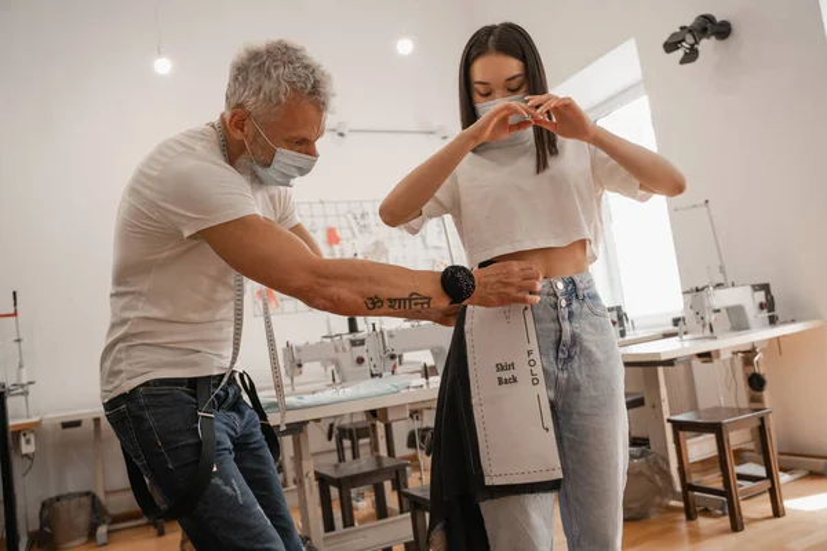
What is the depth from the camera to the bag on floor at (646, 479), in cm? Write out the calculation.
Edge pixels: (644, 447), (644, 519)
Actual span parallel to the image plane ≈ 34.5 cm
Span in pixels = 519 - 447 = 72 px
Focal length ≈ 710 px
Distance = focal length × actual span / span in pixels = 710 × 34.5 / 72 = 340.2 cm
